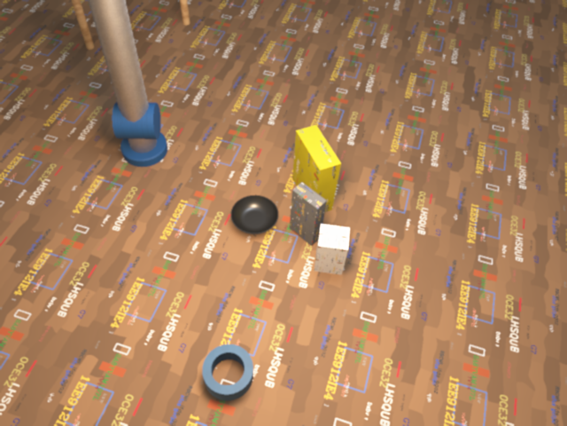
The Euclidean distance from the bowl seen at (254, 214) to the spot at (10, 181) measures 0.74 m.
The Euclidean distance from the spot at (221, 153) to the box seen at (315, 164) measures 0.40 m.
The Euclidean distance from the spot at (464, 378) to the spot at (297, 170) measures 0.71 m.
The Euclidean distance from the spot at (122, 64) to the spot at (310, 144) measures 0.52 m.
